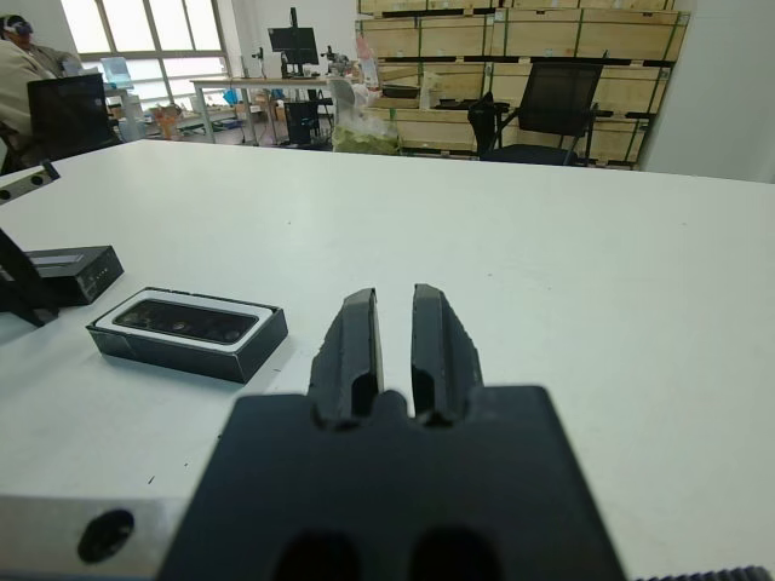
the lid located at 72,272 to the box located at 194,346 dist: 15 cm
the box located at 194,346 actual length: 11 cm
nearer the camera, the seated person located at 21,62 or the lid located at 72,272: the lid
